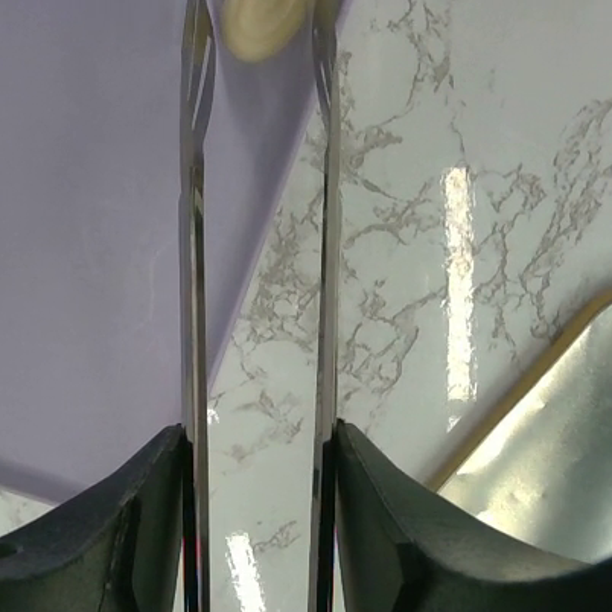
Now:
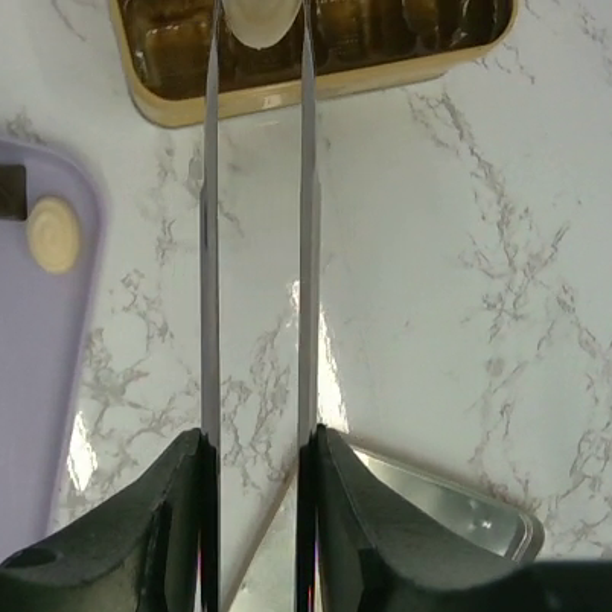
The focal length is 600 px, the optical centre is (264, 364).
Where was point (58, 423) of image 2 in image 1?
[261, 194]
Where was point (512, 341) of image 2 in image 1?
out of view
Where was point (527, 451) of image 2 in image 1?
out of view
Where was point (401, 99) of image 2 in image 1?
out of view
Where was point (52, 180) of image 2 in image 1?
out of view
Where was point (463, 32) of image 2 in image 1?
out of view
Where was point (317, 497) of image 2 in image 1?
on the gripper
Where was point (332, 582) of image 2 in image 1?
on the gripper
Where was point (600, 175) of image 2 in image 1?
out of view
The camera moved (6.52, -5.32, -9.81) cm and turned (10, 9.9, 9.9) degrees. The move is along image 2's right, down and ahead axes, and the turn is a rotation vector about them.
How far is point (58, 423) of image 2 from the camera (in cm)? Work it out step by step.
Match in image 1: (261, 194)
Lens distortion: small
Corrected for the turn = (261, 194) rotated by (-10, -9.9, -9.9) degrees = (138, 312)
Disparity in y = 312 - 423 = -111 px
Pixels from centre = 312 - 364 = -52 px
Depth = (focal length * move down - pixels from centre * move ahead) / disparity = (600 * (-5.32) - (-52) * (-9.81)) / (-111) = (-3192 - 510.12) / (-111) = -3702.12 / (-111) = 33.4 cm
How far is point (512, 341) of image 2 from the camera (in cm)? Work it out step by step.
Match in image 1: out of view, so can't triangulate
Estimated depth: about 37.4 cm
